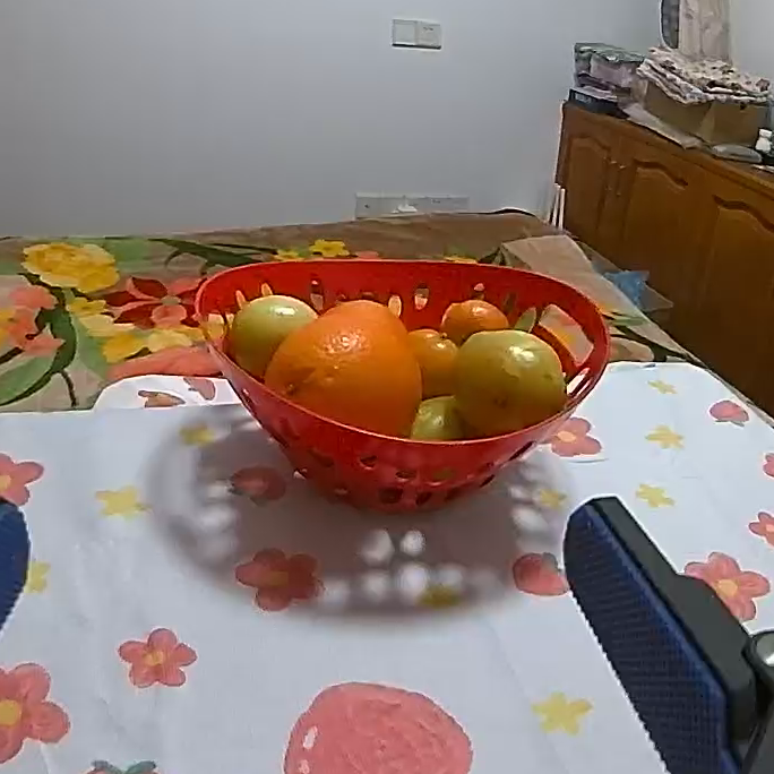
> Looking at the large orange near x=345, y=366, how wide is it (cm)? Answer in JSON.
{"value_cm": 7.4}
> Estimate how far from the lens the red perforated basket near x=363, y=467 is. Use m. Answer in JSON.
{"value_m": 0.335}
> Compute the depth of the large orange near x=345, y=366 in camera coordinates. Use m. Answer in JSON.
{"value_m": 0.337}
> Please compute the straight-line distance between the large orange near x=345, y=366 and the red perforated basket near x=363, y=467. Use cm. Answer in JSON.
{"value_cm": 5.1}
